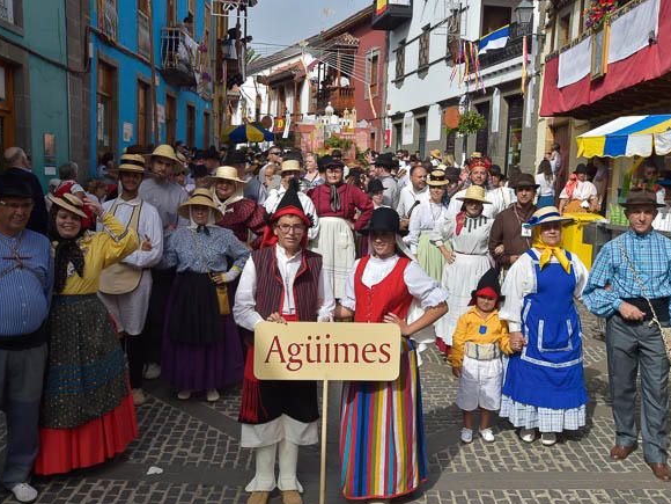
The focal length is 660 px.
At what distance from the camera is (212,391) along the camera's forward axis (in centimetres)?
581

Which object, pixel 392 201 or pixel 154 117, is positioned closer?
pixel 392 201

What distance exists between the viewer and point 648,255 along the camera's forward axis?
4539 millimetres

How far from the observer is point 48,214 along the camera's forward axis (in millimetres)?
4287

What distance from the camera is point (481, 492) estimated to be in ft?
13.9

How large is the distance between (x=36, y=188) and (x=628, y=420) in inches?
168

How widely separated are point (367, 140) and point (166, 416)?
1110 inches

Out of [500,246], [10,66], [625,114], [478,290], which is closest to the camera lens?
[478,290]

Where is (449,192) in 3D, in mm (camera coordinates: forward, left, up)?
(12437, -2142, 1109)

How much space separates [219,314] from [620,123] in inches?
232

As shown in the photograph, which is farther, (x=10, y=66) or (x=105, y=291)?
(x=10, y=66)

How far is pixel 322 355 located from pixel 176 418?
2.26m

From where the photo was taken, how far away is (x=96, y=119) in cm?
1414

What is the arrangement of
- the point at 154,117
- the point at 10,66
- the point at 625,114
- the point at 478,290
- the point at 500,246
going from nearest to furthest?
the point at 478,290 → the point at 500,246 → the point at 10,66 → the point at 625,114 → the point at 154,117

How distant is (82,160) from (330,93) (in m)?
28.9

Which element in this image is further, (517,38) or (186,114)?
(186,114)

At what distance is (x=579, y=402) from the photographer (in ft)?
16.2

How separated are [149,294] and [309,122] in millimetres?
29023

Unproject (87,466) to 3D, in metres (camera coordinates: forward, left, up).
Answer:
(4.28, 1.58, -1.36)

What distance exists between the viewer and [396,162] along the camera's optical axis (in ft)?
50.7

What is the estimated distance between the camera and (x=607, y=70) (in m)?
12.6

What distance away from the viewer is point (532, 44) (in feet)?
61.4

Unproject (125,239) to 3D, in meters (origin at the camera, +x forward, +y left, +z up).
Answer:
(4.47, 1.40, 0.09)
